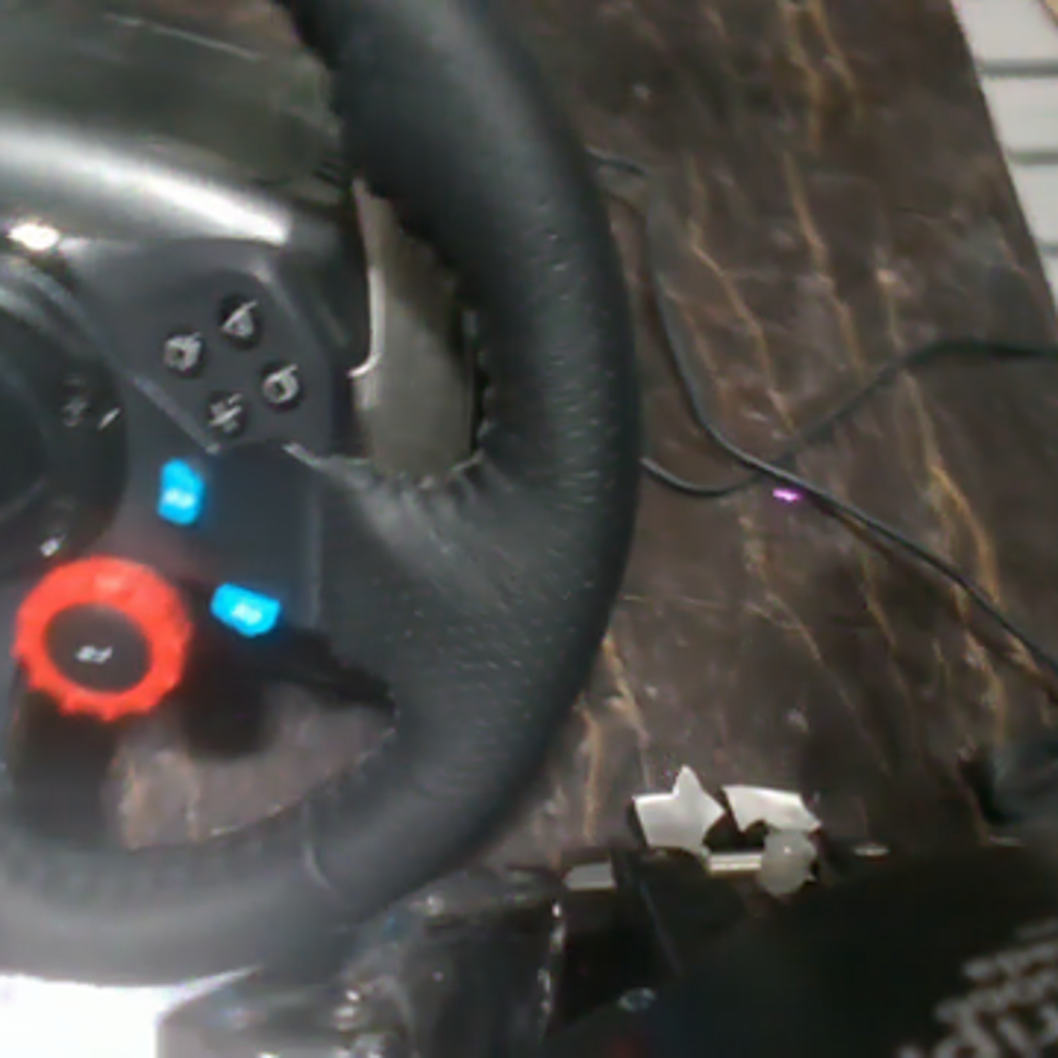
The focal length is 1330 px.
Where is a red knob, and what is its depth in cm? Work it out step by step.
Pixel: (104, 627)
Opposite edges: (16, 639), (189, 639)
Apparent size = 189 - 16 = 173 px
True size ≈ 3.7 cm
Depth = focal length · true size / apparent size = 1330 · 3.7 / 173 = 28.4 cm
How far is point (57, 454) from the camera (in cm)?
26.9
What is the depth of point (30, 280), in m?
0.26
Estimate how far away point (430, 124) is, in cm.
22.4
